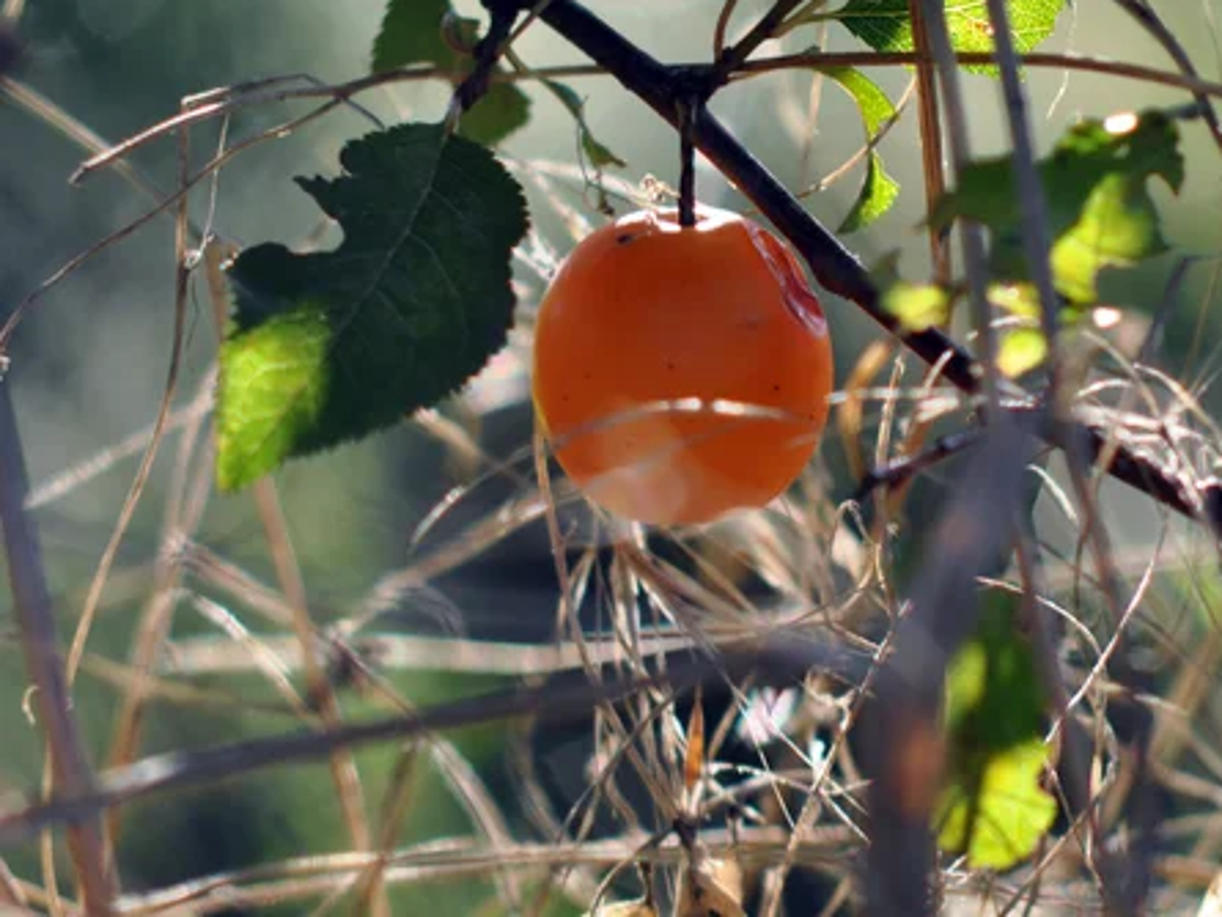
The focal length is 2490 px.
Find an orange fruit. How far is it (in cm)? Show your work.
Location: (682, 366)
Endpoints: (674, 212), (690, 523)
Apparent size = sqrt((690 - 674)**2 + (523 - 212)**2) = 311 px
True size ~ 3.2 cm
Depth = focal length * true size / apparent size = 2490 * 3.2 / 311 = 25.6 cm
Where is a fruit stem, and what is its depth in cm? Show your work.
Location: (687, 166)
Endpoints: (687, 229), (690, 100)
Apparent size = sqrt((690 - 687)**2 + (229 - 100)**2) = 129 px
True size ~ 1.4 cm
Depth = focal length * true size / apparent size = 2490 * 1.4 / 129 = 27.0 cm
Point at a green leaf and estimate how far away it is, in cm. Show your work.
Location: (369, 300)
Endpoints: (218, 481), (492, 157)
Apparent size = sqrt((492 - 218)**2 + (481 - 157)**2) = 424 px
True size ~ 4.4 cm
Depth = focal length * true size / apparent size = 2490 * 4.4 / 424 = 25.8 cm
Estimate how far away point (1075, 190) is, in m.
0.241
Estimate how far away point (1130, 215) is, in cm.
24.2
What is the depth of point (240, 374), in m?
0.252
